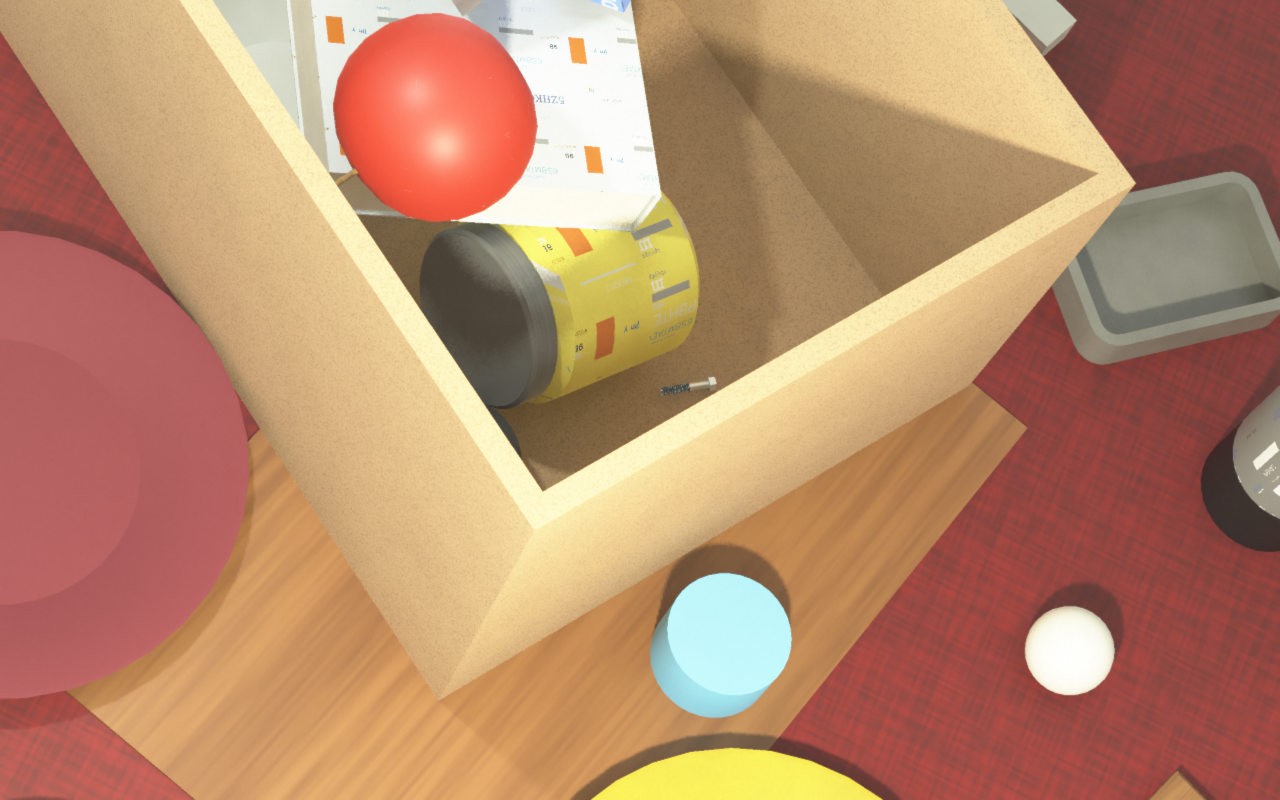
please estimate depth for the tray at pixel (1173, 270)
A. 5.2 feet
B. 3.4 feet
A. 5.2 feet
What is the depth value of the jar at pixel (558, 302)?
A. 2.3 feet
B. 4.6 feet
B. 4.6 feet
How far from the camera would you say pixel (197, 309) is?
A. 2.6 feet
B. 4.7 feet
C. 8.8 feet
B. 4.7 feet
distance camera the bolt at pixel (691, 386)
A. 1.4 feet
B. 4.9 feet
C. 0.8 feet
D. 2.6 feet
B. 4.9 feet
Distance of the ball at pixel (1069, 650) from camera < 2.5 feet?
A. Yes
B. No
B. No
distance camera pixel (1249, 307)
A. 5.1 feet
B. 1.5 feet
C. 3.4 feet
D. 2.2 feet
A. 5.1 feet
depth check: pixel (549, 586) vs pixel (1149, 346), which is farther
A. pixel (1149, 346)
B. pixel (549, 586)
A. pixel (1149, 346)
